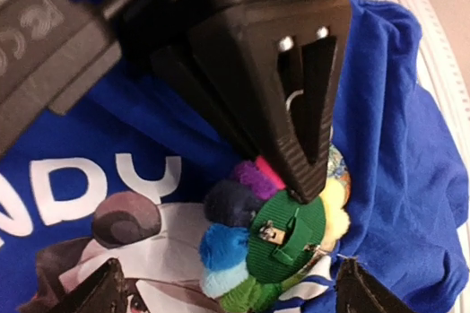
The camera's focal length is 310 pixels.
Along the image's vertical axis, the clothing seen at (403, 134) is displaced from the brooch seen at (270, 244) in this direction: up.
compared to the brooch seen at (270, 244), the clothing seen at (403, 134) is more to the right in this shot.
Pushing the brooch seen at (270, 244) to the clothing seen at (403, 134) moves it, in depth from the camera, farther
